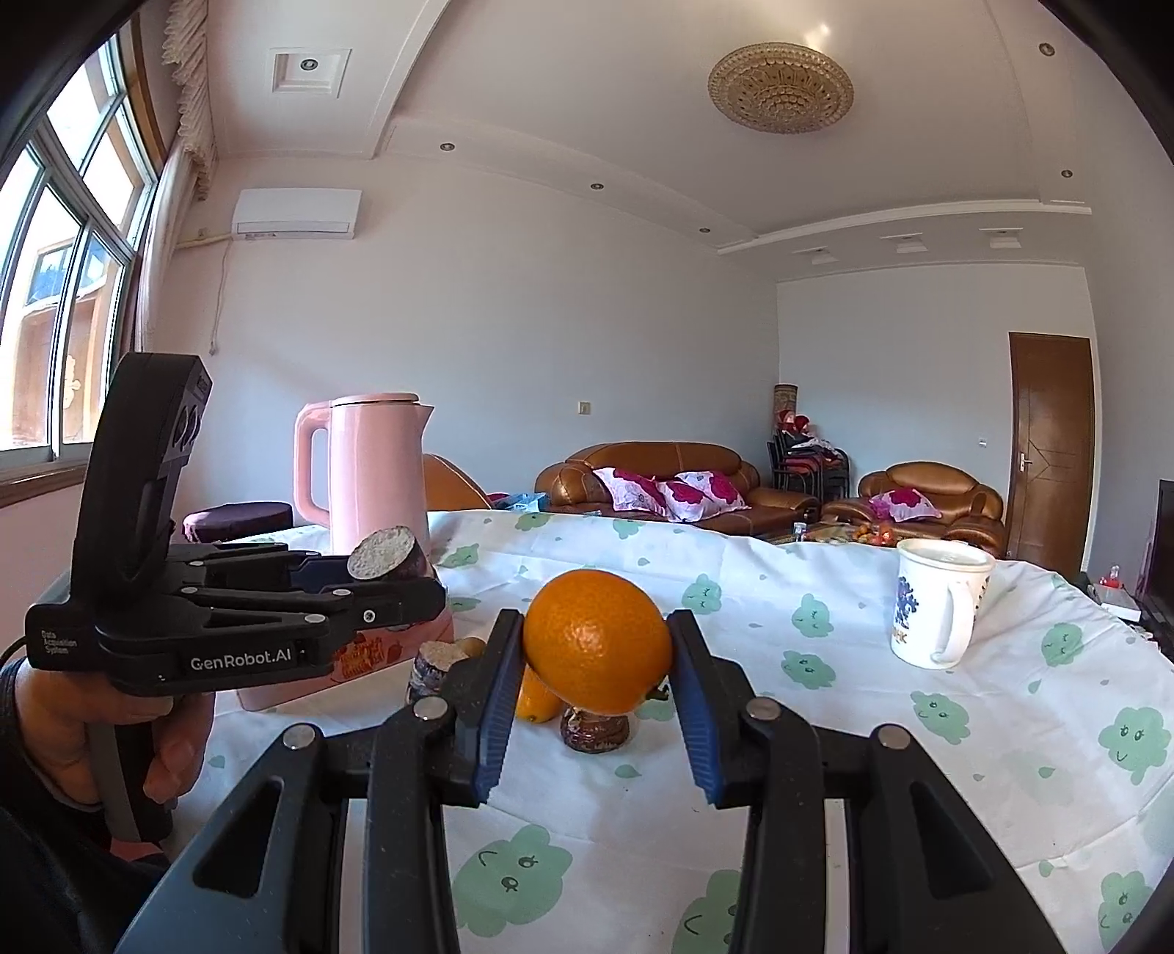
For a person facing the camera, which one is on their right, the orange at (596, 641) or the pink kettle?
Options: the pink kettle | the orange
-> the pink kettle
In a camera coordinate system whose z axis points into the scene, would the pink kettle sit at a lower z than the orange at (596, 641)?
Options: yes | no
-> no
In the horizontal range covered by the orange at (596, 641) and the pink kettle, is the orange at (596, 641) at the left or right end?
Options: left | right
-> right
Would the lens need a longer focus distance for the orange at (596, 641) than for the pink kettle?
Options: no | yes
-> no
